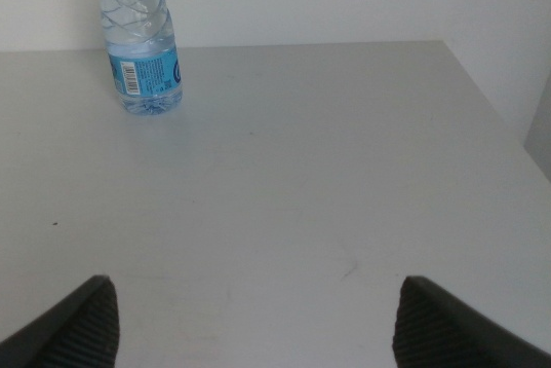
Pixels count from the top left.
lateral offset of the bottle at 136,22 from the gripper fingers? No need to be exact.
9 centimeters left
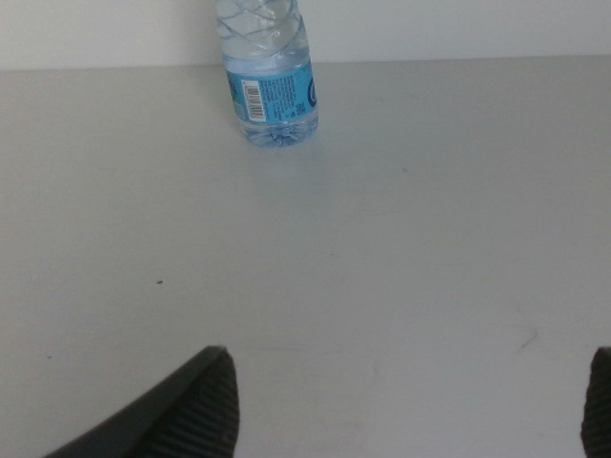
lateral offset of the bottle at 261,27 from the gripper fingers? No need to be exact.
9 centimeters left
